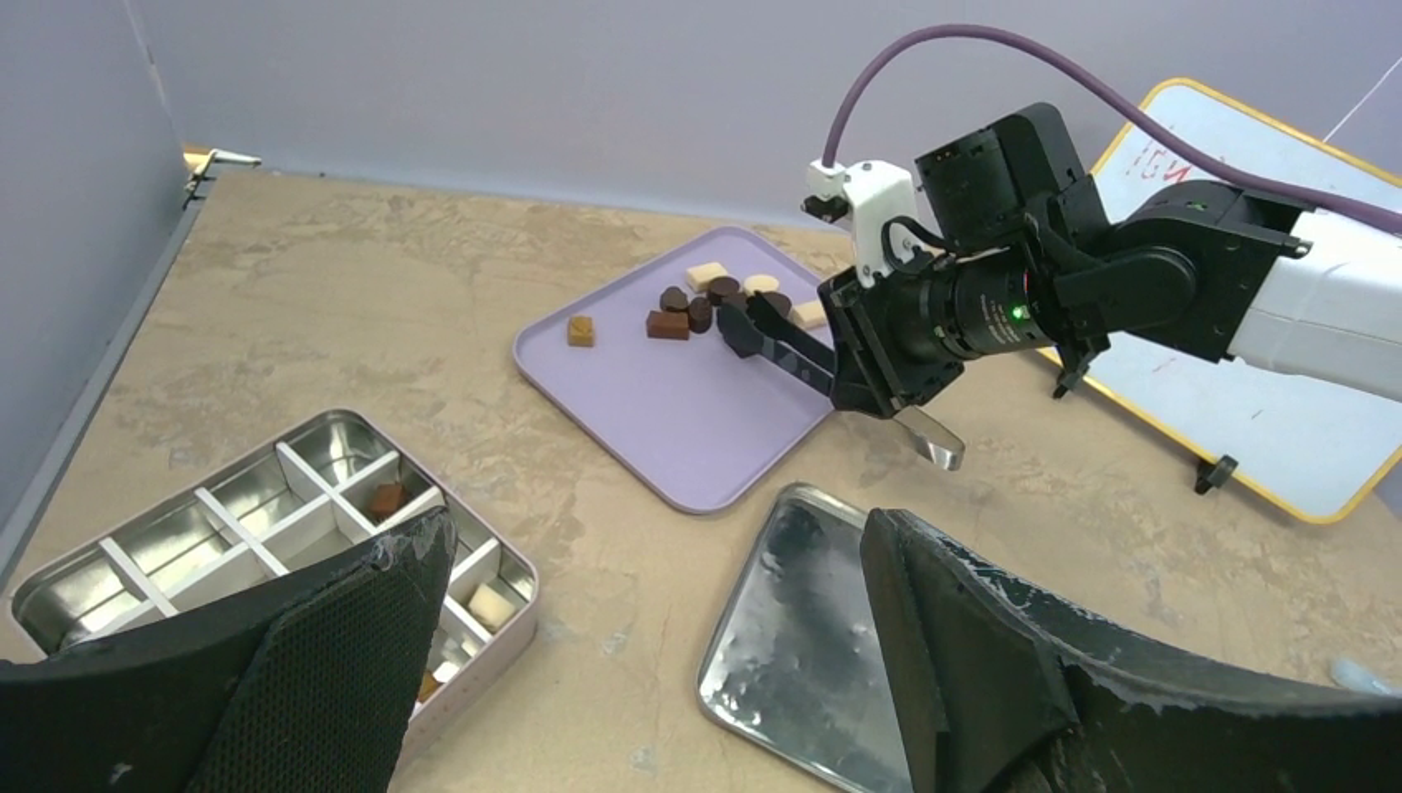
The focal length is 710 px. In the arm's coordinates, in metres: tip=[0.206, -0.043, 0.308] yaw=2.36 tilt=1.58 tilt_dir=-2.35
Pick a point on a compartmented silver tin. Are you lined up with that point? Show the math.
Compartmented silver tin: pixel (197, 557)
Going straight down, the gripper lands: below the picture
Offset right in the picture ≈ -0.224 m
Offset up in the picture ≈ 0.120 m
Picture right, in the arm's axes = (cos(yaw), sin(yaw)) = (cos(2.36), sin(2.36)) = (-0.710, 0.704)
Picture up, in the arm's axes = (-sin(yaw), cos(yaw)) = (-0.704, -0.710)
Move = offset right × picture right + offset up × picture up = -0.224 × (-0.710, 0.704) + 0.120 × (-0.704, -0.710) = (0.075, -0.243) m
New position = tip + move = (0.206, -0.043) + (0.075, -0.243) = (0.281, -0.286) m
Distance to move = √(0.075² + (-0.243)²) = 0.254 m
Lined up (within 0.02 m)? 0.254 ≥ 0.02, so no
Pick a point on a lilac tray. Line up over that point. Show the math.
Lilac tray: pixel (698, 413)
Going straight down, the gripper lands: below the picture
Offset right in the picture ≈ 0.062 m
Offset up in the picture ≈ 0.297 m
Picture right, in the arm's axes = (cos(yaw), sin(yaw)) = (cos(2.36), sin(2.36)) = (-0.710, 0.704)
Picture up, in the arm's axes = (-sin(yaw), cos(yaw)) = (-0.704, -0.710)
Move = offset right × picture right + offset up × picture up = 0.062 × (-0.710, 0.704) + 0.297 × (-0.704, -0.710) = (-0.253, -0.167) m
New position = tip + move = (0.206, -0.043) + (-0.253, -0.167) = (-0.047, -0.210) m
Distance to move = √((-0.253)² + (-0.167)²) = 0.303 m
Lined up to begin with (within 0.02 m)? 0.303 ≥ 0.02, so no
